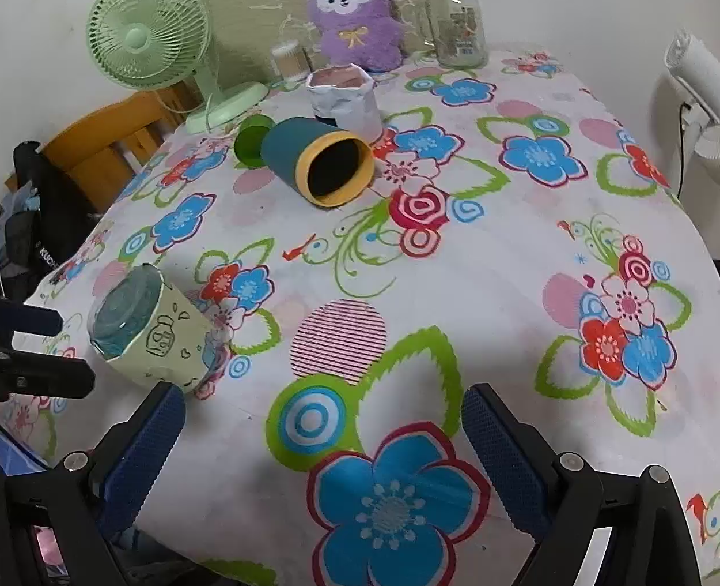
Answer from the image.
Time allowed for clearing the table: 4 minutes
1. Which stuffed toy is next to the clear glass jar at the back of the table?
The purple plush toy
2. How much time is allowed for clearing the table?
The time allowed is 4 minutes.
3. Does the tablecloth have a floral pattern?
Yes, the tablecloth is printed with flowers.
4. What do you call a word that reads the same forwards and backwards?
A word that reads the same both ways is called a palindrome.
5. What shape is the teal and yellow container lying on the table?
It is shaped like a cylinder.
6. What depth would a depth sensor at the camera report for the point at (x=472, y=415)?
107 mm
